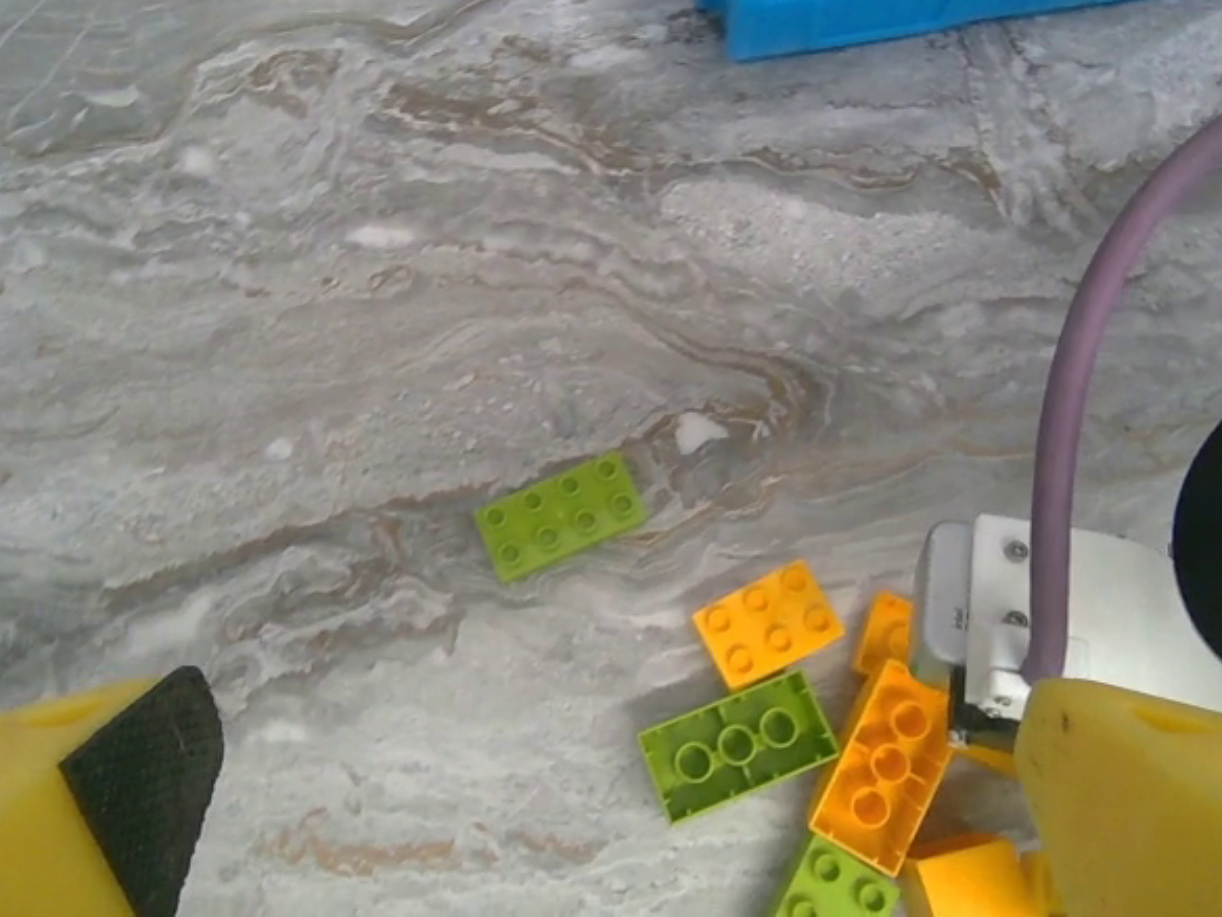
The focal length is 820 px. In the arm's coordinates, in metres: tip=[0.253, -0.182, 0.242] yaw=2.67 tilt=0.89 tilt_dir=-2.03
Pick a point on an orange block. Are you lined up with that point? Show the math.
Orange block: at (766, 624)
Going straight down, the gripper lands at: (620, 781)
Error right in the image: about 0.054 m
Error up in the image: about 0.052 m
Image right, in the arm's axes = (cos(yaw), sin(yaw)) = (cos(2.67), sin(2.67)) = (-0.891, 0.454)
Image up, in the arm's axes = (-sin(yaw), cos(yaw)) = (-0.454, -0.891)
Move = error right * image right + error up * image up = 0.054 * (-0.891, 0.454) + 0.052 * (-0.454, -0.891) = (-0.072, -0.022) m
New position = tip + move = (0.253, -0.182) + (-0.072, -0.022) = (0.181, -0.204) m
Length of the move = sqrt((-0.072)^2 + (-0.022)^2) = 0.075 m
Lined up (within 0.02 m)? 0.075 >= 0.02, so no
